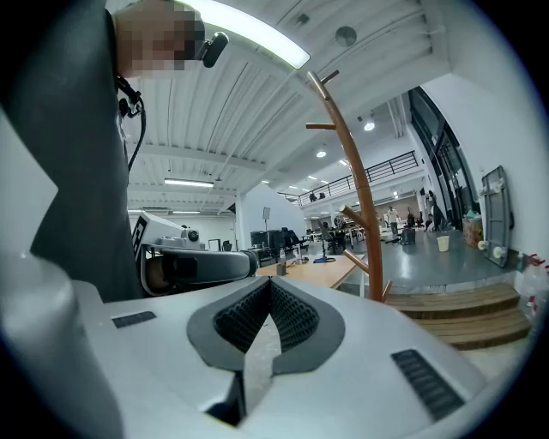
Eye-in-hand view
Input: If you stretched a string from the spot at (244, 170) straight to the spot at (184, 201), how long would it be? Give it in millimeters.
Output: Close to 2980 mm.
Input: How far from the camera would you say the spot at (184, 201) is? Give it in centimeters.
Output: Approximately 445.7 cm.
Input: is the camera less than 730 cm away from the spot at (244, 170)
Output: yes
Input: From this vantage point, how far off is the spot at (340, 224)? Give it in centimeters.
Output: Roughly 404.5 cm.
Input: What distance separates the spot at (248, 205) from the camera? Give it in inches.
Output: 183.1 in, roughly.
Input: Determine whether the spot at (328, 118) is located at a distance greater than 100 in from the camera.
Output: no
